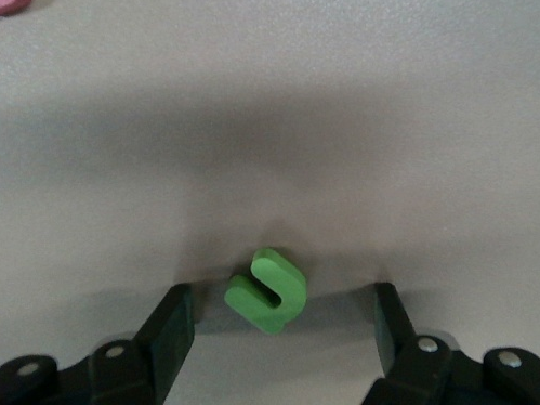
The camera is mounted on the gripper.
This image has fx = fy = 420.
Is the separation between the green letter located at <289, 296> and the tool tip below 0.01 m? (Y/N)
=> N
